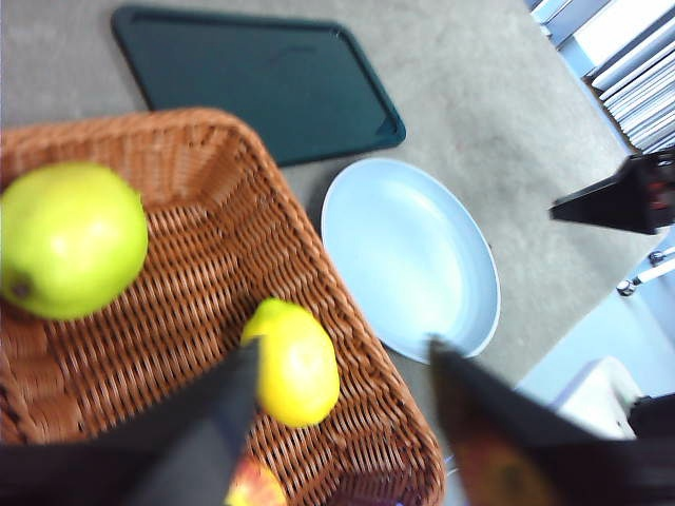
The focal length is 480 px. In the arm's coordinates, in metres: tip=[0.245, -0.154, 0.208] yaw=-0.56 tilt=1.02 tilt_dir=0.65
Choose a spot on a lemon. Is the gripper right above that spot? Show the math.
Lemon: at (296, 364)
Going straight down, the gripper lands at: (178, 461)
Offset right in the picture ≈ 0.045 m
Offset up in the picture ≈ 0.046 m
Picture right, in the arm's axes = (cos(yaw), sin(yaw)) = (cos(-0.56), sin(-0.56)) = (0.847, -0.531)
Picture up, in the arm's axes = (-sin(yaw), cos(yaw)) = (0.531, 0.847)
Move = offset right · picture right + offset up · picture up = 0.045 · (0.847, -0.531) + 0.046 · (0.531, 0.847) = (0.063, 0.015) m
New position = tip + move = (0.245, -0.154) + (0.063, 0.015) = (0.308, -0.139) m
Distance to move = √(0.063² + 0.015²) = 0.065 m
Lined up (within 0.02 m)? 0.065 ≥ 0.02, so no
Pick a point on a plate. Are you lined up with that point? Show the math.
Plate: at (411, 258)
Going straight down, the gripper lands at: (178, 461)
Offset right in the picture ≈ 0.188 m
Offset up in the picture ≈ 0.196 m
Picture right, in the arm's axes = (cos(yaw), sin(yaw)) = (cos(-0.56), sin(-0.56)) = (0.847, -0.531)
Picture up, in the arm's axes = (-sin(yaw), cos(yaw)) = (0.531, 0.847)
Move = offset right · picture right + offset up · picture up = 0.188 · (0.847, -0.531) + 0.196 · (0.531, 0.847) = (0.263, 0.066) m
New position = tip + move = (0.245, -0.154) + (0.263, 0.066) = (0.508, -0.088) m
Distance to move = √(0.263² + 0.066²) = 0.271 m
Lined up (within 0.02 m)? 0.271 ≥ 0.02, so no
